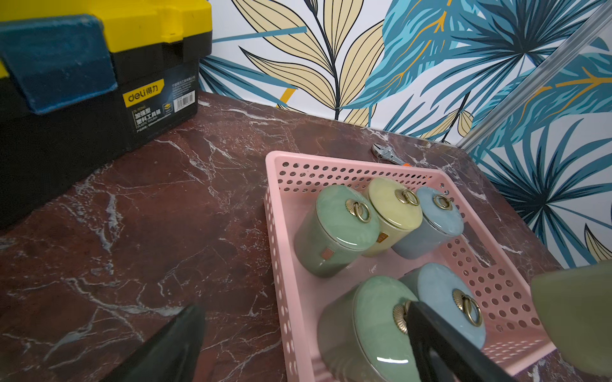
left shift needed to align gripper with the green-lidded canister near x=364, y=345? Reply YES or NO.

NO

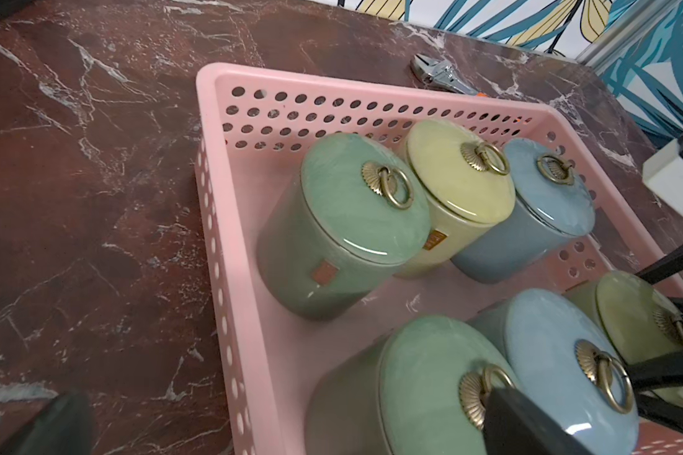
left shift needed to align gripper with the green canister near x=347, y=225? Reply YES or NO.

NO

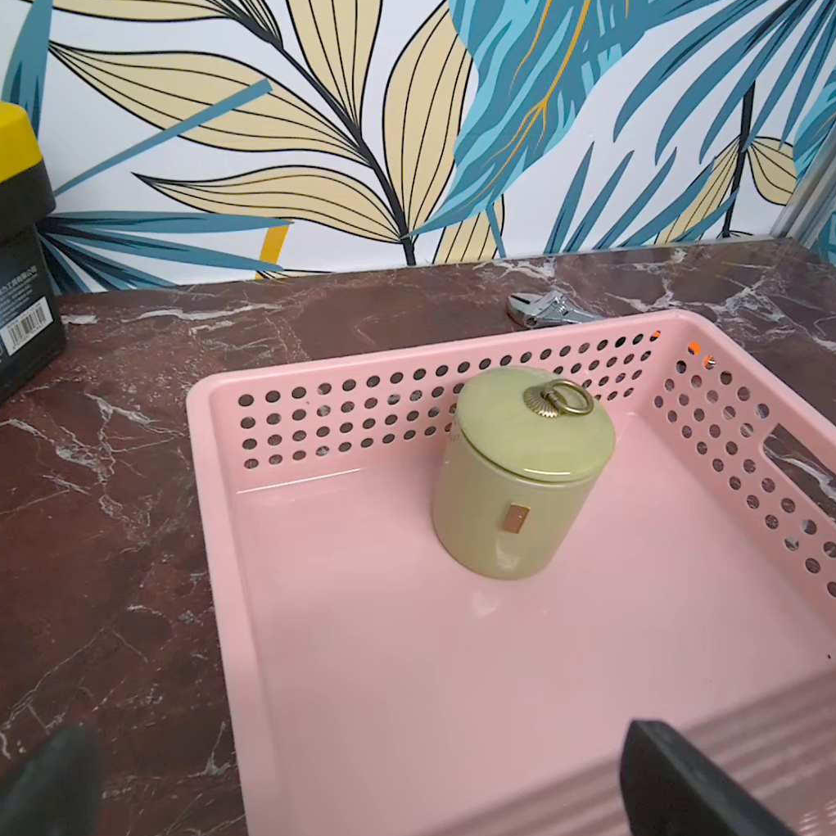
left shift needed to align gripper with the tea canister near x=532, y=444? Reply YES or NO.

NO

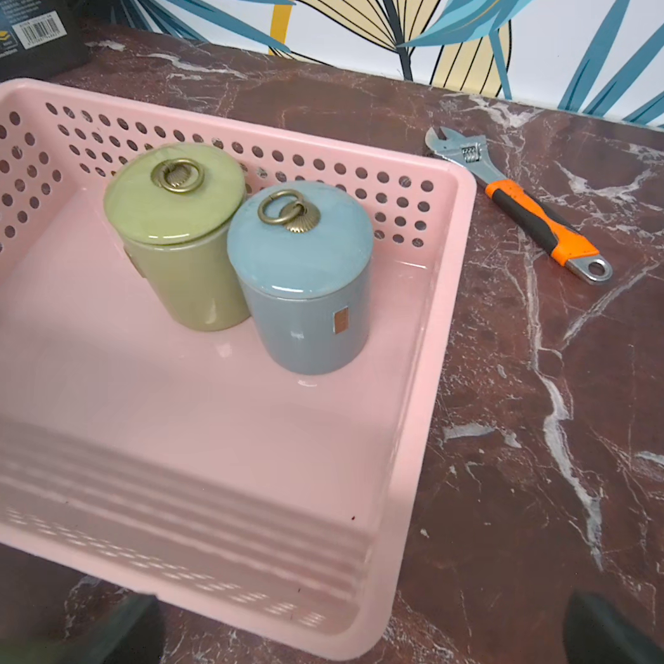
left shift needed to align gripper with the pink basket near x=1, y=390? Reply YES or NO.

YES

